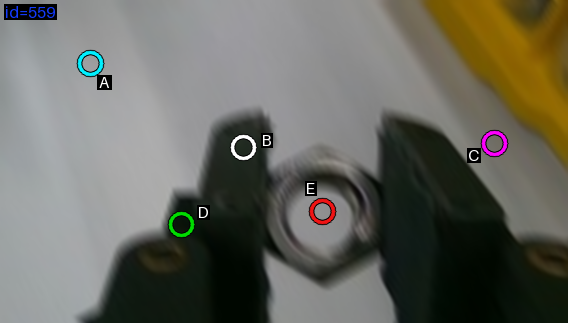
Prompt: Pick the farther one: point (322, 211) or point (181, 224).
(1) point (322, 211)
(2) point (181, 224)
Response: 1

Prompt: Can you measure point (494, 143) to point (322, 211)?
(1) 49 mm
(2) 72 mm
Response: 2

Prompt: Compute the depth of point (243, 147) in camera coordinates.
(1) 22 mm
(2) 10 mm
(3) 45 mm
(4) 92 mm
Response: 4

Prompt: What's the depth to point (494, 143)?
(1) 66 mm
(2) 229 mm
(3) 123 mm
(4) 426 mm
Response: 2

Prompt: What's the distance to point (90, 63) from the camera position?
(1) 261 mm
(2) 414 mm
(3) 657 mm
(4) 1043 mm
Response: 1

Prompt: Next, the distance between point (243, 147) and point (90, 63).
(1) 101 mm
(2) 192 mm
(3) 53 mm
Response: 2

